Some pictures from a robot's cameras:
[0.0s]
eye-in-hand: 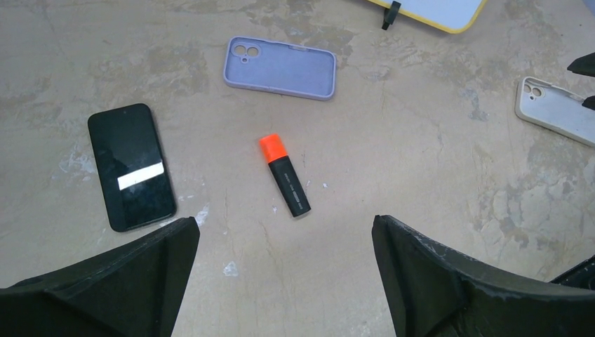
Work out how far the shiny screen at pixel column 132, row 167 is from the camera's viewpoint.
346 mm.

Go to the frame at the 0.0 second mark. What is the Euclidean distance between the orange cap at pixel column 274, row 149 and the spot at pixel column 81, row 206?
226 mm.

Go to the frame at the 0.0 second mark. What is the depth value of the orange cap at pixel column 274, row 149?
371 mm.

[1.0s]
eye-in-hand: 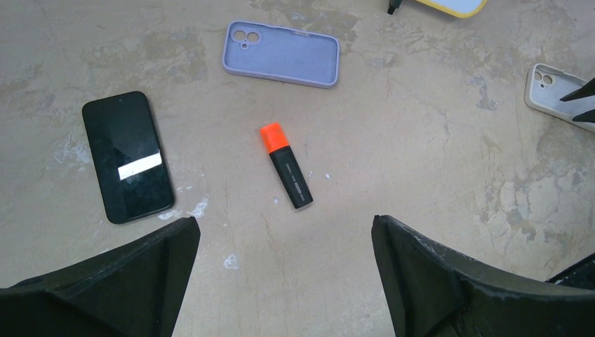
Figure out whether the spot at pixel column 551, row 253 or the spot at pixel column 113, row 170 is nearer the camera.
The spot at pixel column 113, row 170.

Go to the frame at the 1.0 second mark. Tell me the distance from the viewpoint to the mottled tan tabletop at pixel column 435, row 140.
411 mm.

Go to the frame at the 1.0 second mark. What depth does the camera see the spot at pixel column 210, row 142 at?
362 mm.

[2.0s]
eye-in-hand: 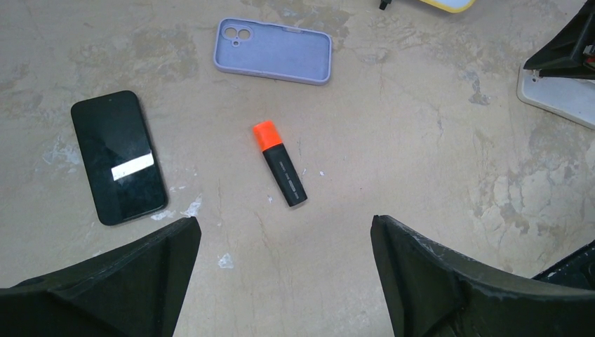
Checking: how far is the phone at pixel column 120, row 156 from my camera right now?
331 mm.

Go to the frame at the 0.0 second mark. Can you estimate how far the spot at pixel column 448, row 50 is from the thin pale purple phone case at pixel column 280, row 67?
277 mm.

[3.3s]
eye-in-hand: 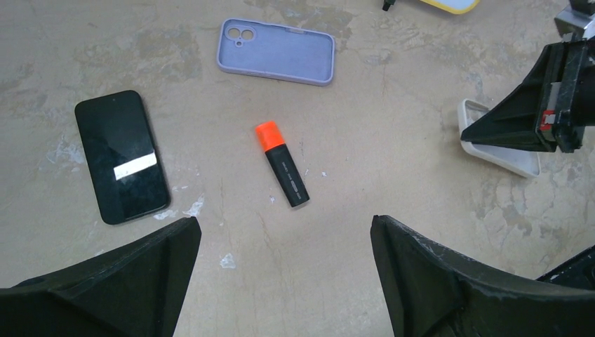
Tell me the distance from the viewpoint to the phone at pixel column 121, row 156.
332 mm.

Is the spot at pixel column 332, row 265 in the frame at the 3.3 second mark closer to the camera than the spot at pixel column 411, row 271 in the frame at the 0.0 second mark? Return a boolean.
False

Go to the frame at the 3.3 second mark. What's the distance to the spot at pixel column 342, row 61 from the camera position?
417 mm.

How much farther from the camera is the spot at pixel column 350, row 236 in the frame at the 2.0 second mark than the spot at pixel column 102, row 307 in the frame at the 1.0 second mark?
285 mm.

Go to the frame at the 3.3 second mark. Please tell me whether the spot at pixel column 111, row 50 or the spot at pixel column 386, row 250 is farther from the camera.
The spot at pixel column 111, row 50.

